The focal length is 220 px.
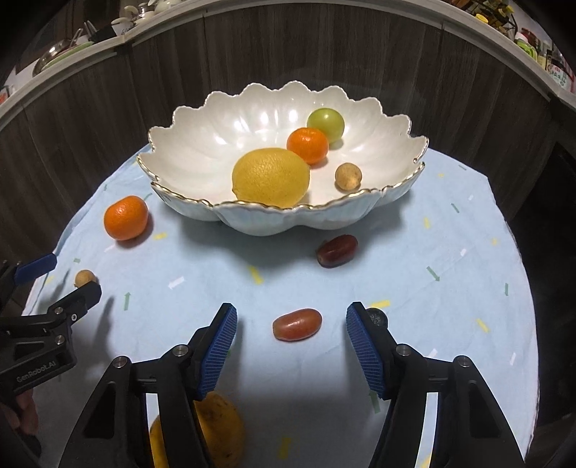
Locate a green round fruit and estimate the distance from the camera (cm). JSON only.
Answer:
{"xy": [326, 124], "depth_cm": 23.0}

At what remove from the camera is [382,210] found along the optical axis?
20.1 cm

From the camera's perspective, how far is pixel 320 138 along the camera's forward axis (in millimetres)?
209

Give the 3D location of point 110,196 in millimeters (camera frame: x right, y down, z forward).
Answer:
(-232, -67, 209)

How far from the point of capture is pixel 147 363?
0.214 feet

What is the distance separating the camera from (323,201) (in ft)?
0.647

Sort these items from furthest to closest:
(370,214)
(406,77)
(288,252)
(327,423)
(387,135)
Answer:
(406,77), (387,135), (370,214), (288,252), (327,423)

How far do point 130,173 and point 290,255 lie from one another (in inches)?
10.17

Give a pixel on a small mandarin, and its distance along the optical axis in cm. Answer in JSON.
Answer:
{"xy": [307, 145], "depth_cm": 20.8}

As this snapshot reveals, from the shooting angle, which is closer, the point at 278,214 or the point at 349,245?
the point at 278,214

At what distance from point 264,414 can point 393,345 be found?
83 mm

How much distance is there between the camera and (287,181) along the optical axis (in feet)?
0.500

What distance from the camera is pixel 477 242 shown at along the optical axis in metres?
0.174

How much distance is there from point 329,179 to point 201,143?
0.165 m

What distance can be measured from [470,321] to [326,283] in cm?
12.6

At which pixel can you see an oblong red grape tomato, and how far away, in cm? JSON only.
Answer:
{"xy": [297, 324], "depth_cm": 12.6}

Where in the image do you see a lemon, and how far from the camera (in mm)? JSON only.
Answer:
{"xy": [270, 177], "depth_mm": 147}

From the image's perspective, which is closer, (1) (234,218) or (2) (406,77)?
(1) (234,218)

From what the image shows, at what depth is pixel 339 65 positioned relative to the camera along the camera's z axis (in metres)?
0.376

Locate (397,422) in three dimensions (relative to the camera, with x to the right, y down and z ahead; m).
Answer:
(0.030, 0.049, 0.042)

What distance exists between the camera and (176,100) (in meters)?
0.552
